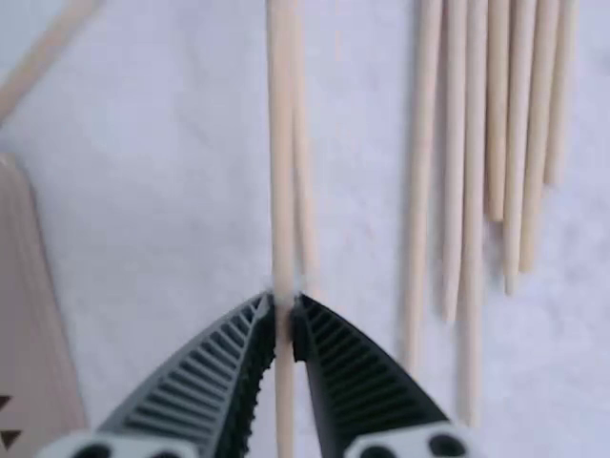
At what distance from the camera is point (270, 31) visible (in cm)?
12.7

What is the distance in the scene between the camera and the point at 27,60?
0.443 ft

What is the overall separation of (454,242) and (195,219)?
0.090m

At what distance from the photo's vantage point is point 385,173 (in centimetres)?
14.5

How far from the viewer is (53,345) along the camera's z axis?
0.547 feet

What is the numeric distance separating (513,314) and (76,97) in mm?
170

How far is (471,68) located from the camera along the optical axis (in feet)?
0.432

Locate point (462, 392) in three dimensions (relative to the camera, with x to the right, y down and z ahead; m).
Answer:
(0.068, 0.068, 0.177)

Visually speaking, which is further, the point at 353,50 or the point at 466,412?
the point at 466,412

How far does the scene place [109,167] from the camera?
0.482 feet

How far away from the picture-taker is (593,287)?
15.8 cm

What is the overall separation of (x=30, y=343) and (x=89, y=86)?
98mm

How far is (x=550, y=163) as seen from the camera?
0.460 ft

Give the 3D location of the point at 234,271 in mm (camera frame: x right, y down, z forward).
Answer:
(-23, 17, 161)

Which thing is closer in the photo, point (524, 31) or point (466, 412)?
point (524, 31)

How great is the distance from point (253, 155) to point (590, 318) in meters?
0.139

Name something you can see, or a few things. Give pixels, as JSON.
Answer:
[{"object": "chopstick", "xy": [280, 144]}]
